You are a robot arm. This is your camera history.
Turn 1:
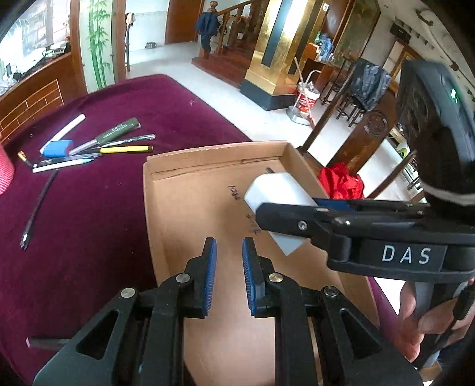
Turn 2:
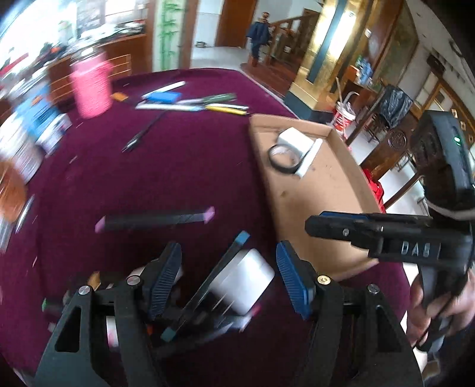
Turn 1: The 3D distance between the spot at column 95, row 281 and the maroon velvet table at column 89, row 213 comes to 8.7 cm.
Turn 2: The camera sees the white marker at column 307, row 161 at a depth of 30.2 cm.
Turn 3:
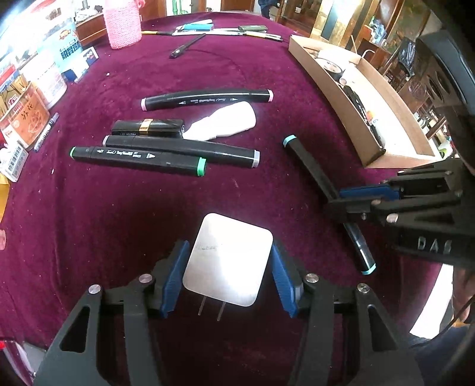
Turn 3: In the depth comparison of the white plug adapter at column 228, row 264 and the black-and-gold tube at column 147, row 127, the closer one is the white plug adapter.
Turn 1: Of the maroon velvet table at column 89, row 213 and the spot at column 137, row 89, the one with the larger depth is the spot at column 137, row 89.
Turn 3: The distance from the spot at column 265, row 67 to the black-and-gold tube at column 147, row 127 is 20.7 cm.
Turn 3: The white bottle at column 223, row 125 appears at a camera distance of 14.7 cm.
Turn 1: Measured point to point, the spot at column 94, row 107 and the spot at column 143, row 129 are 17.5 cm apart.
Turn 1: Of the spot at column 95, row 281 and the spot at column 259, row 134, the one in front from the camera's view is the spot at column 95, row 281.
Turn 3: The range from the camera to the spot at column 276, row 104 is 19.1 cm.
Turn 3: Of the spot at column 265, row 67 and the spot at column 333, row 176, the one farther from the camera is the spot at column 265, row 67.
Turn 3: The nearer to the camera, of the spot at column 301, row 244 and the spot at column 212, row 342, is the spot at column 212, row 342.
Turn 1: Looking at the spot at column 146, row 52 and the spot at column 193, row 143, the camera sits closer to the spot at column 193, row 143.
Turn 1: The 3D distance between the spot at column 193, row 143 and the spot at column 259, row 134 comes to 138.6 cm.
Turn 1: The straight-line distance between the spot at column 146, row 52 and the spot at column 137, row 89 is 385.1 cm.
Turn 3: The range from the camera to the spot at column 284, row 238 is 13.1 cm.
